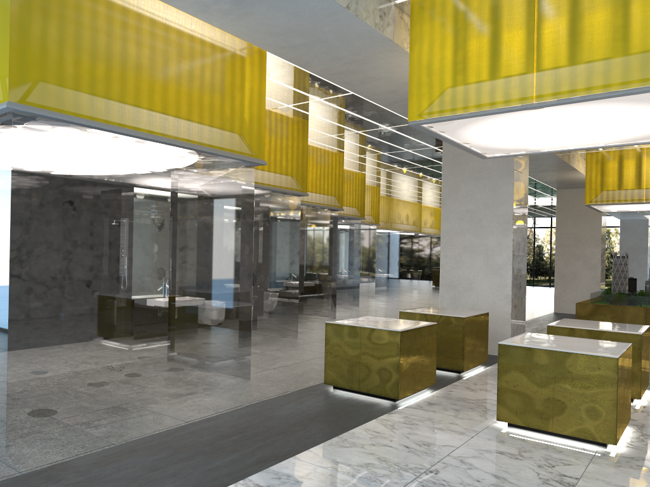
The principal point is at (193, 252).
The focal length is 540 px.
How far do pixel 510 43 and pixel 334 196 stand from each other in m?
12.2

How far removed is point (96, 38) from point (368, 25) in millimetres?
3621

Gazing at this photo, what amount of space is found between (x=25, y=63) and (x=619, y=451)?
8.42 metres

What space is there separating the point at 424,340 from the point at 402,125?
8.07m

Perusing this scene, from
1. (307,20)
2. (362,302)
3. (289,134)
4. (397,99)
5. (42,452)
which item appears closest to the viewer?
(42,452)

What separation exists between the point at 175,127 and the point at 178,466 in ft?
15.6

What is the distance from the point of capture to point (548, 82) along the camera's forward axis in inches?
253

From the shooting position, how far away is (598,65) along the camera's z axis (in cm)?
610

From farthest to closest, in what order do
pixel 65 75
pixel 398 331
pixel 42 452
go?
1. pixel 398 331
2. pixel 65 75
3. pixel 42 452

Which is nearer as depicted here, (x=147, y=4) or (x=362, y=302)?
(x=147, y=4)

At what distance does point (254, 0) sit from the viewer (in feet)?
21.7

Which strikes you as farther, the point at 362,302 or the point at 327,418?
the point at 362,302

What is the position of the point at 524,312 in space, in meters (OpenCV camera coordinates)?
(8.23, 1.51, 13.47)

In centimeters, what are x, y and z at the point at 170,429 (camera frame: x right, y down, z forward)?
(-30, 227, 691)

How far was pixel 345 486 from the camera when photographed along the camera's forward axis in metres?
5.34

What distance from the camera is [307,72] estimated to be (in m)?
10.8

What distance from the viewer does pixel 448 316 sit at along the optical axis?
34.8ft

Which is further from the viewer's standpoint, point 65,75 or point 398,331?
point 398,331

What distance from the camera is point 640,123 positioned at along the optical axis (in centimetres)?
727

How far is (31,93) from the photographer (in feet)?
20.9

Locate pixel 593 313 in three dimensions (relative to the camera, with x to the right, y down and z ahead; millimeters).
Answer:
(13406, 2073, 18146)

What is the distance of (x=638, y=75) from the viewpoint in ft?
19.2

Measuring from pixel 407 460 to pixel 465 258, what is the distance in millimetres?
8674
